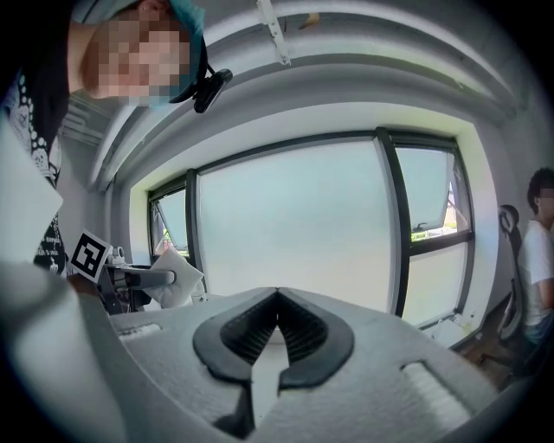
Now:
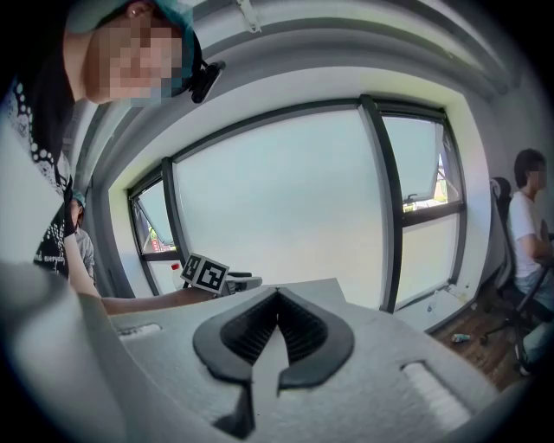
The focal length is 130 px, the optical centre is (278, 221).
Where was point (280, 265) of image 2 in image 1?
[288, 283]
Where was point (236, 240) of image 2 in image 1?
[249, 254]
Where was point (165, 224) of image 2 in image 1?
[182, 230]
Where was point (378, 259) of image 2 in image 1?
[384, 285]
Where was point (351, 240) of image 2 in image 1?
[358, 266]
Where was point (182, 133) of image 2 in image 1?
[210, 149]
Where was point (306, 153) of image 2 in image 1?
[323, 180]
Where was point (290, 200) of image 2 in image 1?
[304, 222]
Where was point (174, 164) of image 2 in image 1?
[198, 176]
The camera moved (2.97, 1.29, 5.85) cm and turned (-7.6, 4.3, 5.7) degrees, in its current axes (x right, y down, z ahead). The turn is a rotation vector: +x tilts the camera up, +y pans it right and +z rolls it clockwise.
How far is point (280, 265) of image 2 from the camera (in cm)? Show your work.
Same point in image 1: (288, 283)
Lens distortion: small
Corrected for the turn = (288, 283) rotated by (7.6, -4.3, -5.7) degrees = (283, 262)
Shift in x = 283 - 280 = 3 px, too small to triangulate
Estimated depth ~ 94.2 cm
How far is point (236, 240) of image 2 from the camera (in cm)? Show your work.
Same point in image 1: (249, 254)
Lens distortion: small
Corrected for the turn = (249, 254) rotated by (7.6, -4.3, -5.7) degrees = (242, 240)
Shift in x = 242 - 236 = 6 px, too small to triangulate
Estimated depth ~ 97.1 cm
